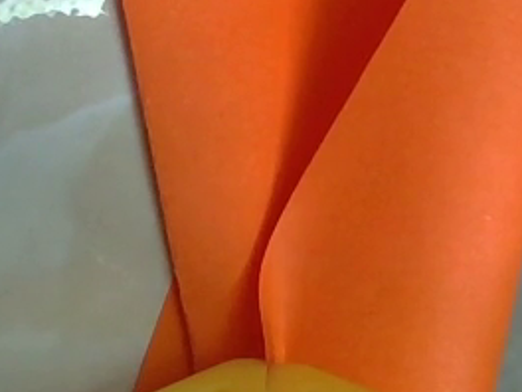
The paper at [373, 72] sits 87 millimeters from the camera.
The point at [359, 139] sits 89 millimeters from the camera.
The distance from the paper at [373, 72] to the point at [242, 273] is 27 millimeters.
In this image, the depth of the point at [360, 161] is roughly 89 millimeters.
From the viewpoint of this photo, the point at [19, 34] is 70 millimeters away.
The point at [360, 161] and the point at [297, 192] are 8 millimeters apart.
